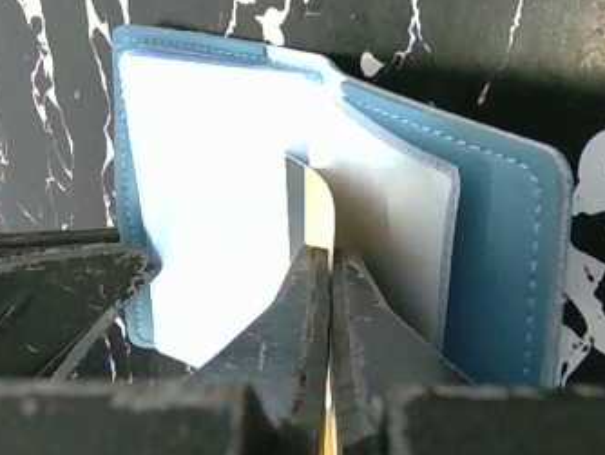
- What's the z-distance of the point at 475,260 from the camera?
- 12.9 centimeters.
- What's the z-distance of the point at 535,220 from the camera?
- 11.7 centimeters.
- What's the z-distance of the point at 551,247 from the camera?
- 11.7 centimeters.
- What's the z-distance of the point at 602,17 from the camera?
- 11.4 centimeters.
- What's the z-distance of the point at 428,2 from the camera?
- 13.7 centimeters.
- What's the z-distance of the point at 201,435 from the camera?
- 3.4 centimeters.
